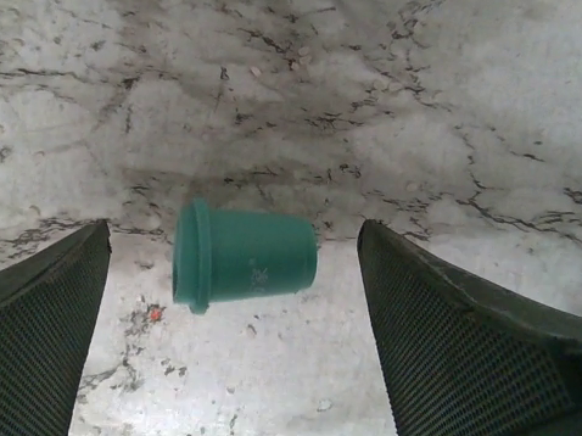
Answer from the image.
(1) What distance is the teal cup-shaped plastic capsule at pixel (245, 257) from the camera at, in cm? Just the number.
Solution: 14.1
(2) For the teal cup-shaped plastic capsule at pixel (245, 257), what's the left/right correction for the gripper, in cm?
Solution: right 0.7
